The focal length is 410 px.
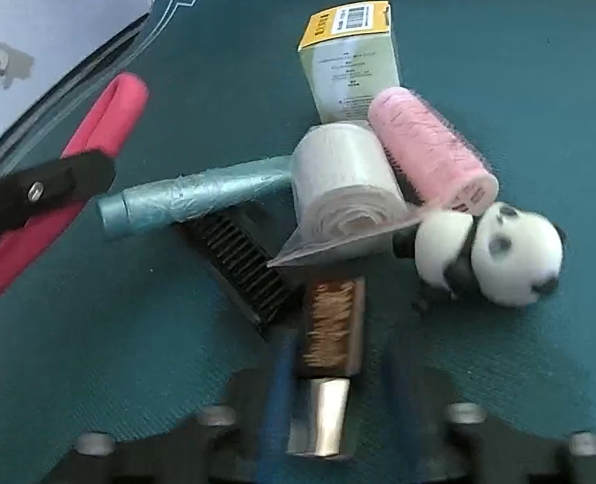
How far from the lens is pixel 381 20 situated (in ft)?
0.561

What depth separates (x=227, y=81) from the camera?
0.294m

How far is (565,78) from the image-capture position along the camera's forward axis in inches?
7.27

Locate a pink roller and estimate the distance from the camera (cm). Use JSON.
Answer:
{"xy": [428, 150], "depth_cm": 14.7}

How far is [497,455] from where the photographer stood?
0.061 metres

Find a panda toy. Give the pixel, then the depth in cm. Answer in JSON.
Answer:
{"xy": [491, 256], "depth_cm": 10.8}

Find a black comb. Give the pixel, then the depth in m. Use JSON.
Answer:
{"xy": [240, 268], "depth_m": 0.151}

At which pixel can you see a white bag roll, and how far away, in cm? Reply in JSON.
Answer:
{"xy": [346, 178], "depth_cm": 13.4}

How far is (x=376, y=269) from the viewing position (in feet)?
0.491

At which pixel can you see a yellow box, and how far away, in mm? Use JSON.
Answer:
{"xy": [349, 56], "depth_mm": 176}

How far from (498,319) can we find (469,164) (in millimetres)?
56

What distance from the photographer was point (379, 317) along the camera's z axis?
138 mm

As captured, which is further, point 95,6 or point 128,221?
point 95,6

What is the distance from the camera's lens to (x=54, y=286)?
210 millimetres

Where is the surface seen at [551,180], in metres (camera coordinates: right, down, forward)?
(0.108, -0.026, 0.149)

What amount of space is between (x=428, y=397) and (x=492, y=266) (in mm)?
46

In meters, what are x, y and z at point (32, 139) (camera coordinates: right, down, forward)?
(-0.309, -0.114, 0.385)

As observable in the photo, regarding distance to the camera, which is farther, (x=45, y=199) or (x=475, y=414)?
(x=45, y=199)

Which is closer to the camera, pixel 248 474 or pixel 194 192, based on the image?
pixel 248 474

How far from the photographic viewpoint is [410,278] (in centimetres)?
14.3

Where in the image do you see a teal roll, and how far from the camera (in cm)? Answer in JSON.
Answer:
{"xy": [200, 195], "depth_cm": 16.3}

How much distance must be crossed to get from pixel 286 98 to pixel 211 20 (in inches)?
9.30

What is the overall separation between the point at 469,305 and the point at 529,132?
0.100 metres
